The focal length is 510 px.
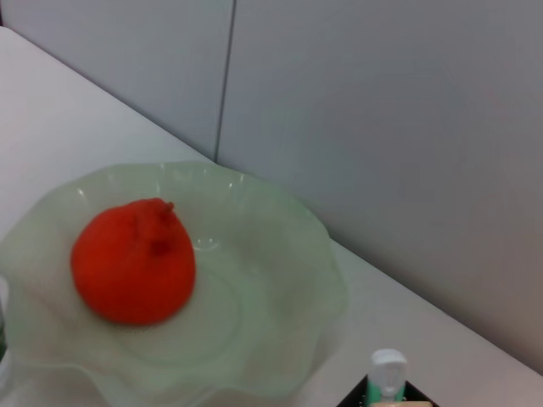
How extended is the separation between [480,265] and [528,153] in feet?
0.314

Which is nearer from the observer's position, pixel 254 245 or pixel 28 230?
pixel 28 230

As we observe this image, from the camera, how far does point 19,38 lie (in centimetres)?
67.5

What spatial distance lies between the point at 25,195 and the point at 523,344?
1.368 feet

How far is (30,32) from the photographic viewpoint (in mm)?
668

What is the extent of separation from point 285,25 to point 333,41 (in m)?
0.046

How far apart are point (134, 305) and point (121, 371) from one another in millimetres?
40

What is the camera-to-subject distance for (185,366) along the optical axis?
331mm

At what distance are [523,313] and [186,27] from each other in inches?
14.78

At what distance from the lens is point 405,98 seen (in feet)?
1.215

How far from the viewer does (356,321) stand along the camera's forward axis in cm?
39.1

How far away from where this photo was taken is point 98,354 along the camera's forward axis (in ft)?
1.079

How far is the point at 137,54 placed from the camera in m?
0.545

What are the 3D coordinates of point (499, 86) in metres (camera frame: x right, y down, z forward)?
(0.140, -0.075, 0.327)

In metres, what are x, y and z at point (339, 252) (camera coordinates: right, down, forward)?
(0.055, 0.042, 0.451)

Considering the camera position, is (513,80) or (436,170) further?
(436,170)

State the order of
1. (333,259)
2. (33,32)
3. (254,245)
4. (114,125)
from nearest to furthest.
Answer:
(333,259) < (254,245) < (114,125) < (33,32)

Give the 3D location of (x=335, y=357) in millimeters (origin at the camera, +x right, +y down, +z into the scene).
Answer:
(41, 107, 363)

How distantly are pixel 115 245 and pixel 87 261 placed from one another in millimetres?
21

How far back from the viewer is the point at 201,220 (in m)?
0.421

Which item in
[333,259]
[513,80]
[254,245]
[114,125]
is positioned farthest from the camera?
[114,125]

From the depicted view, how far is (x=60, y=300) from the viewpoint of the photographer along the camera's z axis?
1.089ft

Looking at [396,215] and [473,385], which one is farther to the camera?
[396,215]
